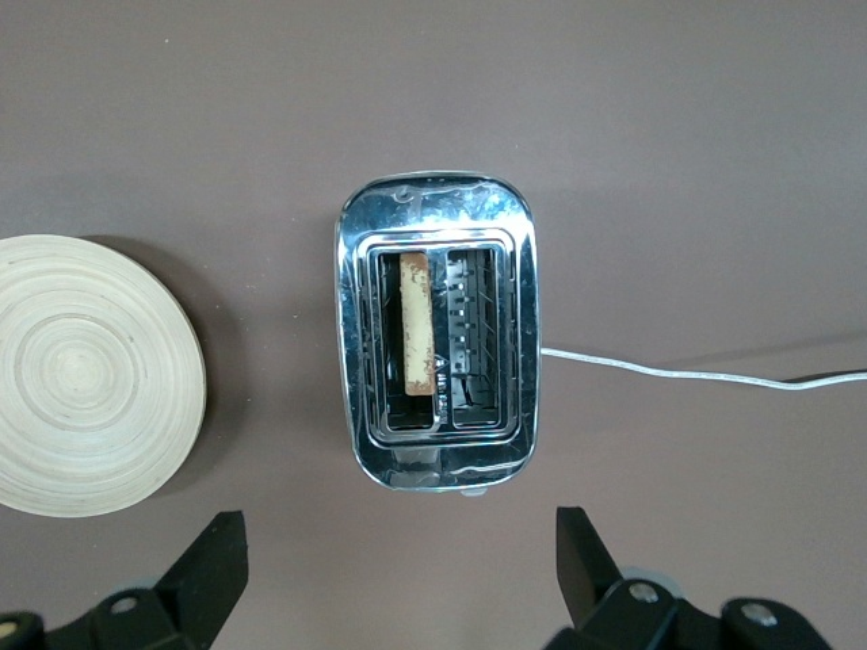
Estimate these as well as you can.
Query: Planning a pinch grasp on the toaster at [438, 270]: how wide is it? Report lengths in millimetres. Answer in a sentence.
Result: The true width of the toaster at [438, 270] is 155 millimetres.
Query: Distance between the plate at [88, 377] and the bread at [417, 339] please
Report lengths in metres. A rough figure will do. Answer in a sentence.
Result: The distance separating the plate at [88, 377] and the bread at [417, 339] is roughly 0.40 metres.
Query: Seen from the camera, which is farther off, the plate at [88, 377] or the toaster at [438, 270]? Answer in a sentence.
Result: Of the plate at [88, 377] and the toaster at [438, 270], the more remote from the camera is the plate.
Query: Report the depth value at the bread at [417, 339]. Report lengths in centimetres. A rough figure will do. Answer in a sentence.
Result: The bread at [417, 339] lies at roughly 39 centimetres from the camera.
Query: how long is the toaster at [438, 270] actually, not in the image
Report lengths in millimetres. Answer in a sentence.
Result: Taking its longest dimension, the toaster at [438, 270] measures about 247 millimetres.
